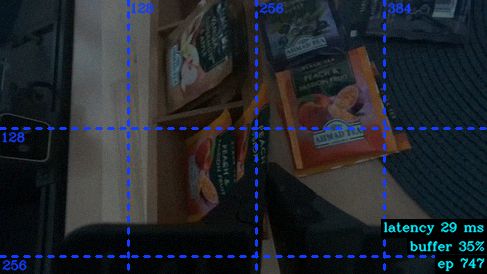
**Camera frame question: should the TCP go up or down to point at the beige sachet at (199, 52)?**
up

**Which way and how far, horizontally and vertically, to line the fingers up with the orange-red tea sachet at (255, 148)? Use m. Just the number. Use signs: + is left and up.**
(0.004, 0.004)

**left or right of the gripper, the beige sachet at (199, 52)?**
left

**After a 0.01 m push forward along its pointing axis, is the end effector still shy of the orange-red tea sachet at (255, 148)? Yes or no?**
Yes.

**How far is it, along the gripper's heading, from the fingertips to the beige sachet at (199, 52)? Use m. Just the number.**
0.075

